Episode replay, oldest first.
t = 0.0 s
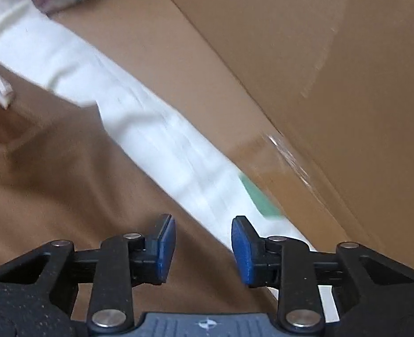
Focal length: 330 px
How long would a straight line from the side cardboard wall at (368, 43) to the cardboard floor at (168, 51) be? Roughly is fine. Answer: 8 in
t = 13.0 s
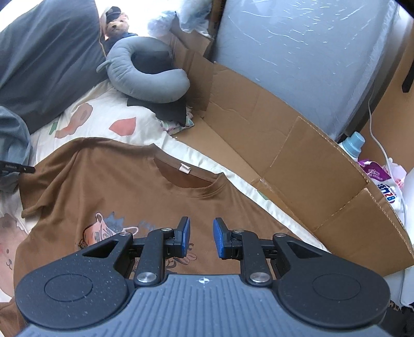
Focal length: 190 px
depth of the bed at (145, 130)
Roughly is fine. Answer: 19 in
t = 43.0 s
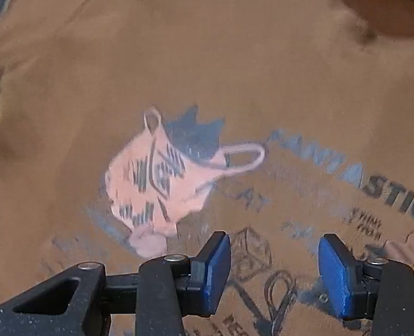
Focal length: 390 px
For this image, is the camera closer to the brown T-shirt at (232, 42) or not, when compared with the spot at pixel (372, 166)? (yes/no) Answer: no
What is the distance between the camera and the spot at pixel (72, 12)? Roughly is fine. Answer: 15 in
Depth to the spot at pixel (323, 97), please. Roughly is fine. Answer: 10 in
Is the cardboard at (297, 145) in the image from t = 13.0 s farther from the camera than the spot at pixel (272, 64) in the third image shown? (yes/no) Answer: yes
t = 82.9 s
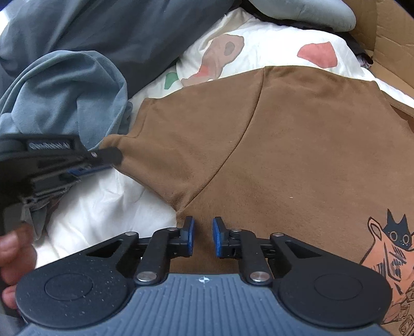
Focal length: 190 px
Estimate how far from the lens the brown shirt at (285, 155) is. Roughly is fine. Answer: 7 in
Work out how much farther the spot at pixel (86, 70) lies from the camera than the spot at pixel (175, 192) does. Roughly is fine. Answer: 2 in
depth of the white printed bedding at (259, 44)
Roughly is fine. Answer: 10 in
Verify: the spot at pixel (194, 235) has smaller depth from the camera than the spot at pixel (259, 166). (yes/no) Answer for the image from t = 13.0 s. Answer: yes
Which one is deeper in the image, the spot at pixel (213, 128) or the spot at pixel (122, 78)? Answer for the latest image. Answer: the spot at pixel (122, 78)
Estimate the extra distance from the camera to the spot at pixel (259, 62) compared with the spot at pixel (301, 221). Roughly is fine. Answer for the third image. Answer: 2 in
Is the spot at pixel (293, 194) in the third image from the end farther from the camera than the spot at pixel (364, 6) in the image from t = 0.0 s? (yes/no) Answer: yes
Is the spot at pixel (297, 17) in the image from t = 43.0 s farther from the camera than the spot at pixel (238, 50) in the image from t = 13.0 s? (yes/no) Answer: no
